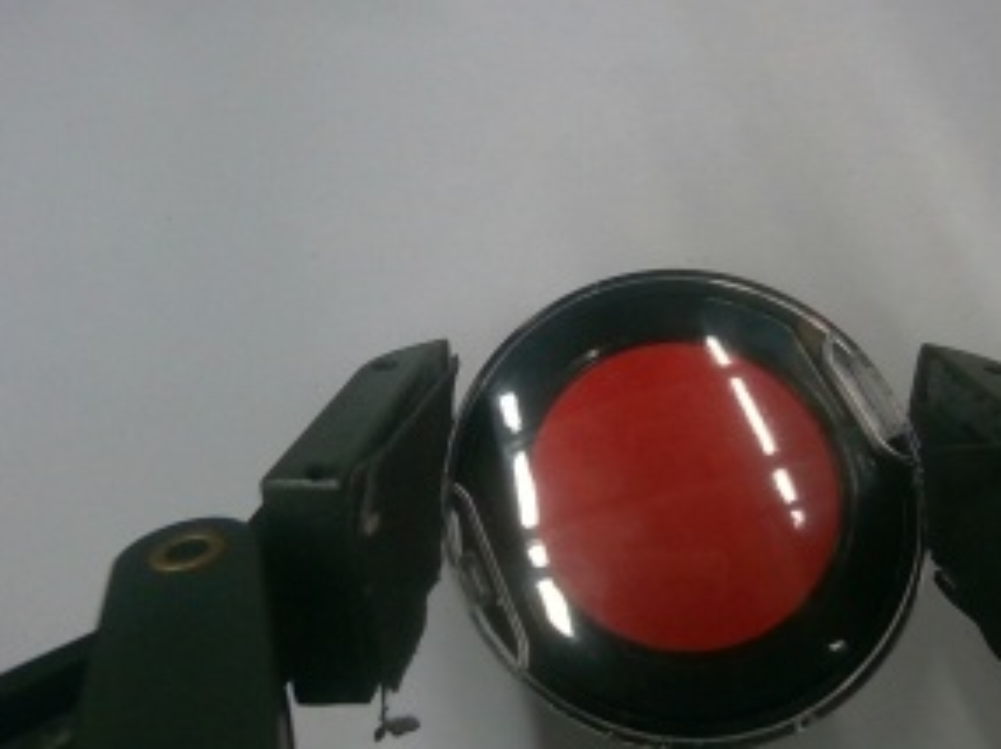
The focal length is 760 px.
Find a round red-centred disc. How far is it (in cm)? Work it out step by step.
Location: (680, 456)
Endpoints: (670, 346), (704, 648)
Size in the image = √((704 − 670)² + (648 − 346)²) = 304 px
Real size ≈ 3.3 cm
Distance = focal length × real size ÷ size in the image = 760 × 3.3 ÷ 304 = 8.2 cm
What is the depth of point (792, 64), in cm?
17.9
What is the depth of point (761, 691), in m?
0.078
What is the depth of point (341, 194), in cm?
16.2
